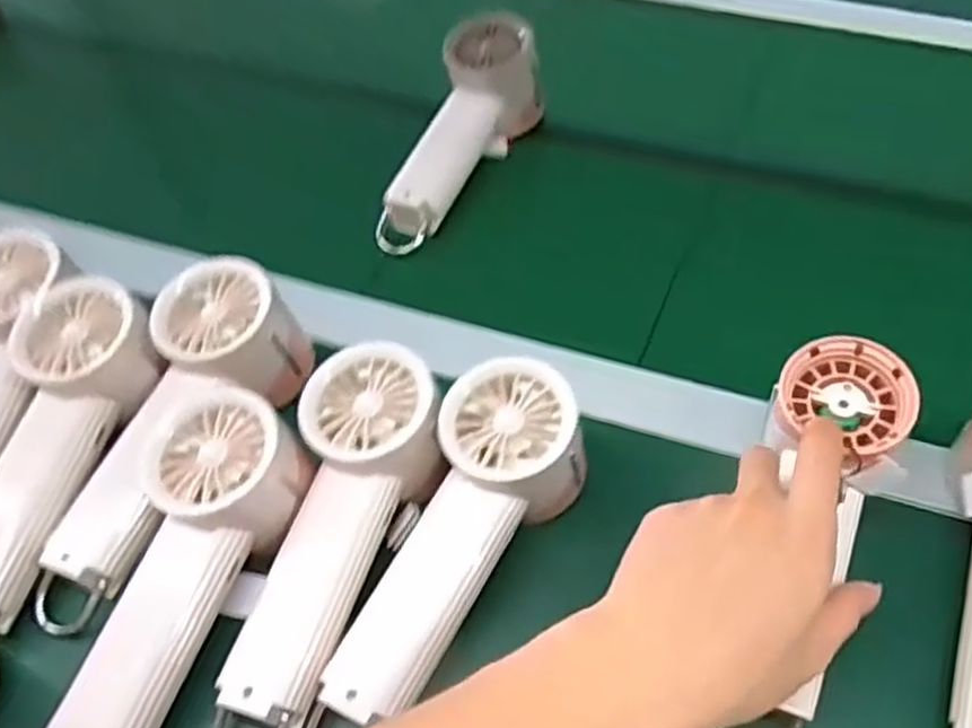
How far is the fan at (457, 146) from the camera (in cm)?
56.5
